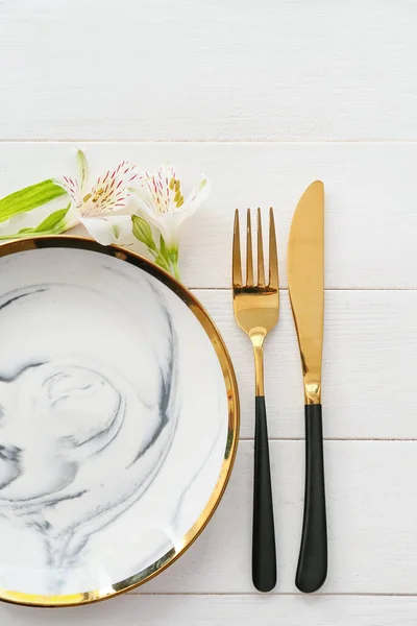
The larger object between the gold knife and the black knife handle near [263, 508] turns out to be the gold knife.
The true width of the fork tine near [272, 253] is 0.4 cm.
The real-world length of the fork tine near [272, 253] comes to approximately 4.5 cm.
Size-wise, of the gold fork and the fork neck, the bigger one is the gold fork.
